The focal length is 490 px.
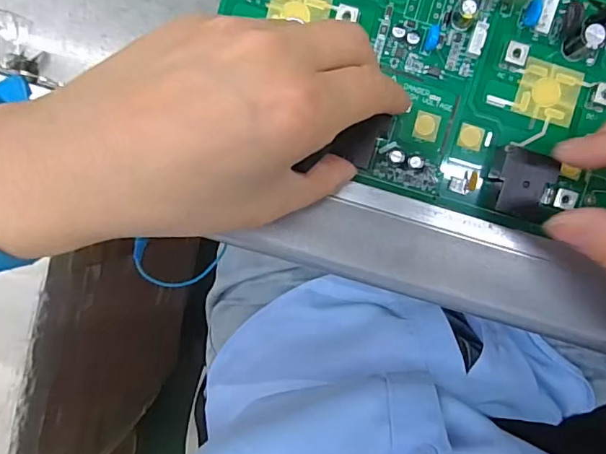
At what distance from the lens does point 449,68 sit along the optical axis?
23.3 centimetres

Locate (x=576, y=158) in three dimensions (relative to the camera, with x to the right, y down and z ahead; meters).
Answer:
(0.108, -0.027, 0.178)

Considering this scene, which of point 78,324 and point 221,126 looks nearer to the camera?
point 221,126

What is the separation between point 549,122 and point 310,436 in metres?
0.19

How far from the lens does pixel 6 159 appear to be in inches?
5.90

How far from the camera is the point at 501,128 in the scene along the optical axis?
0.23 m

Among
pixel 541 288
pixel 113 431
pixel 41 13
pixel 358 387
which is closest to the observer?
pixel 541 288

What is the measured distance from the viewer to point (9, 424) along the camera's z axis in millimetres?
553

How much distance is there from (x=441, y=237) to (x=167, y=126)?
5.51 inches

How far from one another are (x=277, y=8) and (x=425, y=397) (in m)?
0.22

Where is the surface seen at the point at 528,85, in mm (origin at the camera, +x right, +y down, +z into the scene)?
(114, -71, 229)

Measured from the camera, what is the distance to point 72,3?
361mm

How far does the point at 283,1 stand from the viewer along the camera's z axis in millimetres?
240

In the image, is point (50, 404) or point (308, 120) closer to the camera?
point (308, 120)

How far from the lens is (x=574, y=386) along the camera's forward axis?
1.247 ft

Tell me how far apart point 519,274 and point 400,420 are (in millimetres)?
96

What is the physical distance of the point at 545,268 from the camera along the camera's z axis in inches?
8.91

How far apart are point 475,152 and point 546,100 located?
43 mm

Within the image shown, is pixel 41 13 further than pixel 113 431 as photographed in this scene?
No

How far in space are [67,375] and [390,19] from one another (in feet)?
1.88

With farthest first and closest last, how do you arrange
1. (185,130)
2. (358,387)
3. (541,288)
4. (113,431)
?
(113,431) → (358,387) → (541,288) → (185,130)

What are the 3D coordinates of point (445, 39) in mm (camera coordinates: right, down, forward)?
(72, -93, 232)

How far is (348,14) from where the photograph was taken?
0.751 ft
